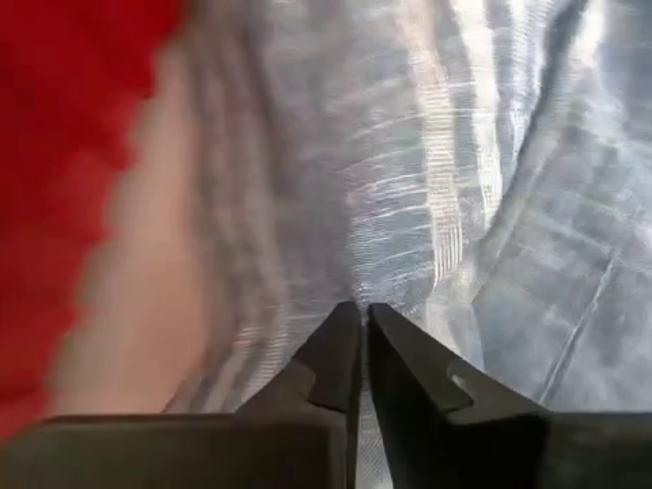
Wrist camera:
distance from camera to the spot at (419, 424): 0.07m
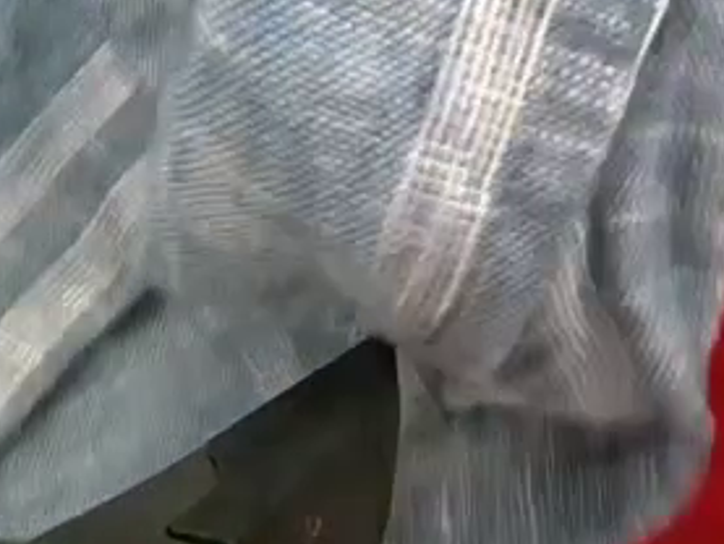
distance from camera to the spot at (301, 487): 0.07m
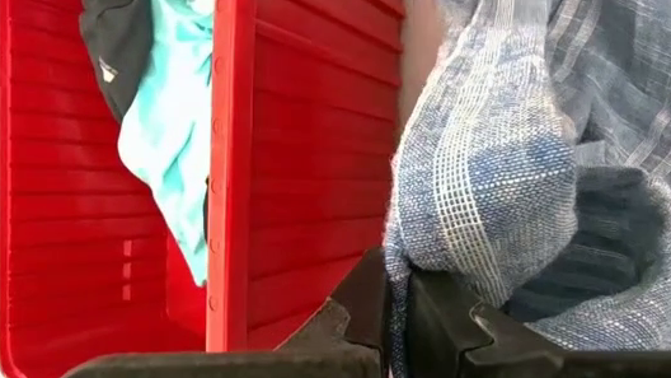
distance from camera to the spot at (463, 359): 0.06m
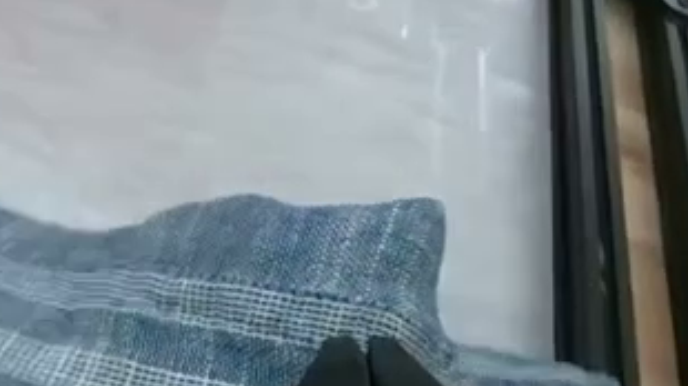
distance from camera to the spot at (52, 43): 0.25m
